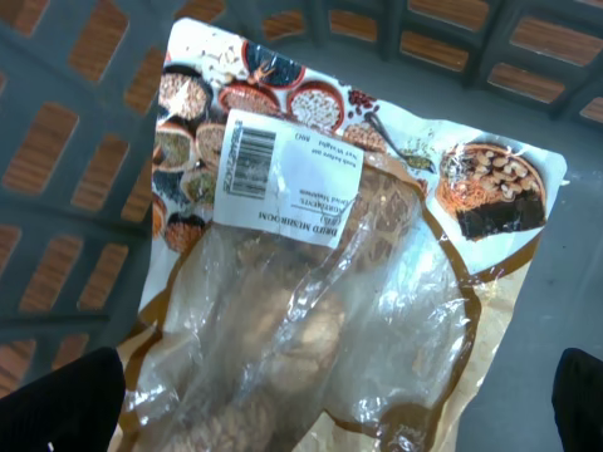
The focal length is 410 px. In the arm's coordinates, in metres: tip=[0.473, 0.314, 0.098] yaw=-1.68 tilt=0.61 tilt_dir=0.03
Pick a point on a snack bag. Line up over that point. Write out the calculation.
Snack bag: pixel (263, 350)
Going straight down, the gripper lands at: (343, 343)
Offset right in the image ≈ -0.028 m
Offset up in the image ≈ -0.003 m
Image right, in the arm's axes = (cos(yaw), sin(yaw)) = (cos(-1.68), sin(-1.68)) = (-0.109, -0.994)
Image up, in the arm's axes = (-sin(yaw), cos(yaw)) = (0.994, -0.109)
Move = offset right * image right + offset up * image up = -0.028 * (-0.109, -0.994) + (-0.003) * (0.994, -0.109) = (0.000, 0.028) m
Goal = tip + move = (0.473, 0.314) + (0.000, 0.028) = (0.473, 0.342) m
Length of the move = sqrt(0.000^2 + 0.028^2) = 0.028 m
Already lined up (within 0.02 m)? 0.028 >= 0.02, so no
